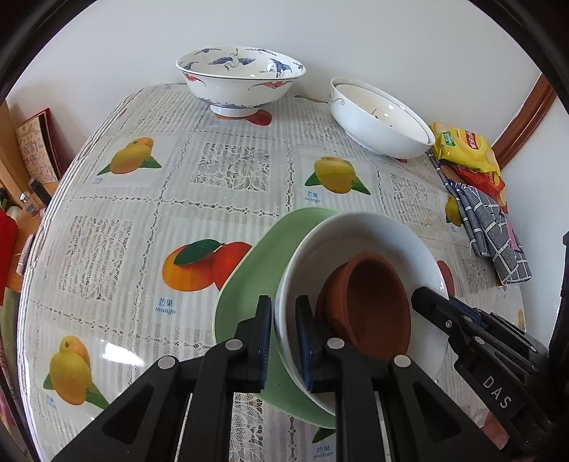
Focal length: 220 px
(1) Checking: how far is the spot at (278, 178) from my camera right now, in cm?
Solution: 22.4 cm
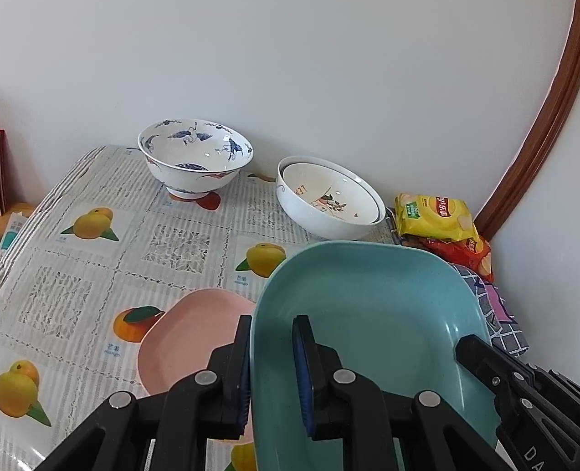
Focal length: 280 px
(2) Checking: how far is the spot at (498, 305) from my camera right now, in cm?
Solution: 44.4 cm
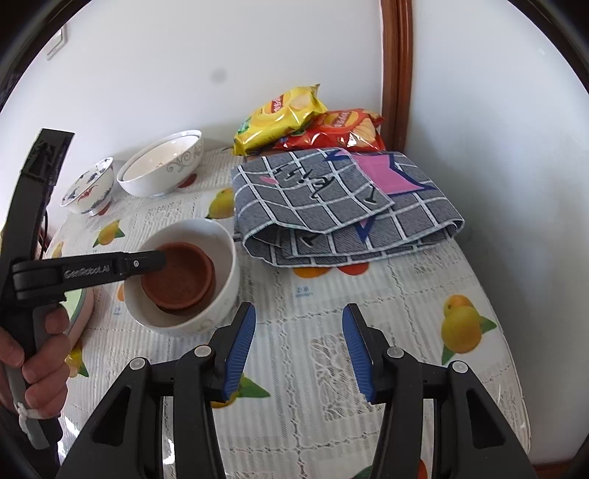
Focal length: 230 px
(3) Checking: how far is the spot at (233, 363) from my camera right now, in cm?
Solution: 7.4 cm
